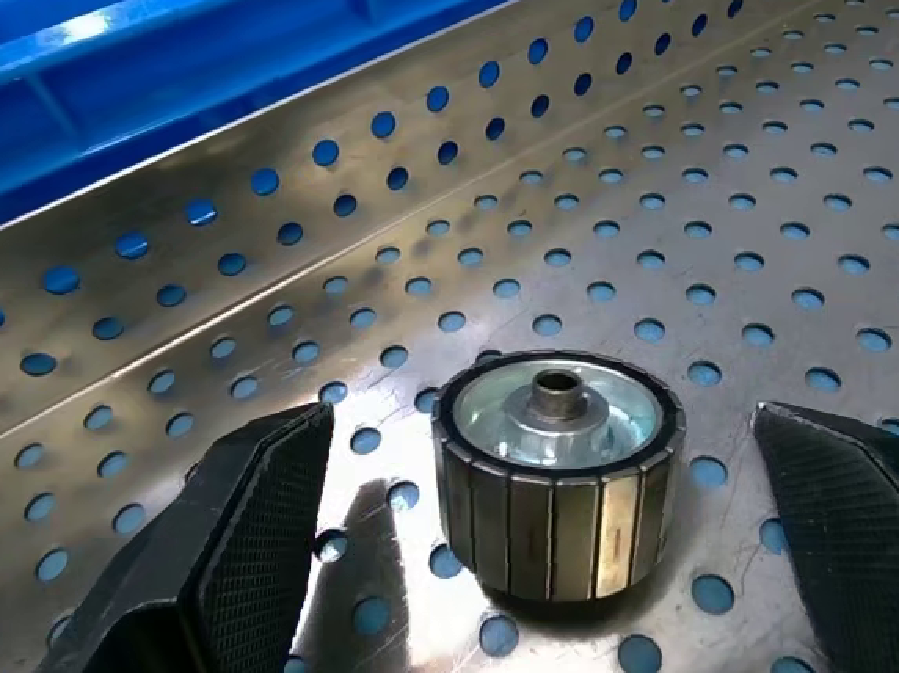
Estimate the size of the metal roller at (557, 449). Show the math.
True size ≈ 3.8 cm
Endpoints: (557, 352), (557, 600)
Apparent size = 600 − 352 = 248 px
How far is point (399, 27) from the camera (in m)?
0.14
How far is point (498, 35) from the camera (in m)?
0.14
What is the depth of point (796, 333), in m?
0.12
